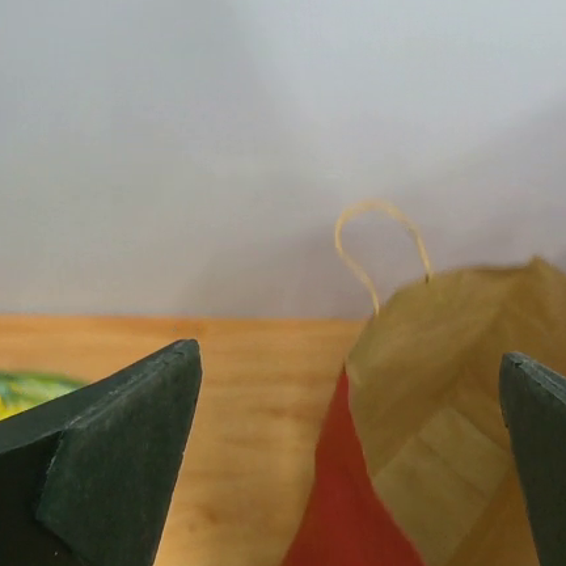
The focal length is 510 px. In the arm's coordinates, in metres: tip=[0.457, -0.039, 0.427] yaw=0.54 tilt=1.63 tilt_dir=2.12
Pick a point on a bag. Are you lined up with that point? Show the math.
Bag: at (415, 511)
Where the gripper would land if lowered vertically: below the image
Gap right in the image ≈ 0.177 m
Gap up in the image ≈ 0.111 m
Image right, in the arm's axes = (cos(yaw), sin(yaw)) = (cos(0.54), sin(0.54)) = (0.858, 0.514)
Image up, in the arm's axes = (-sin(yaw), cos(yaw)) = (-0.514, 0.858)
Move = gap right × image right + gap up × image up = 0.177 × (0.858, 0.514) + 0.111 × (-0.514, 0.858) = (0.095, 0.186) m
Target = tip + move = (0.457, -0.039) + (0.095, 0.186) = (0.552, 0.147) m
Distance to move = √(0.095² + 0.186²) = 0.209 m
Lined up (within 0.02 m)? 0.209 ≥ 0.02, so no
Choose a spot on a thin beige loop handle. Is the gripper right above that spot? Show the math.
Thin beige loop handle: at (370, 205)
Where the gripper would land if lowered vertically: below the image
Gap right in the image ≈ 0.072 m
Gap up in the image ≈ 0.357 m
Image right, in the arm's axes = (cos(yaw), sin(yaw)) = (cos(0.54), sin(0.54)) = (0.858, 0.514)
Image up, in the arm's axes = (-sin(yaw), cos(yaw)) = (-0.514, 0.858)
Move = gap right × image right + gap up × image up = 0.072 × (0.858, 0.514) + 0.357 × (-0.514, 0.858) = (-0.122, 0.343) m
Target = tip + move = (0.457, -0.039) + (-0.122, 0.343) = (0.335, 0.304) m
Distance to move = √((-0.122)² + 0.343²) = 0.364 m
Lined up (within 0.02 m)? 0.364 ≥ 0.02, so no
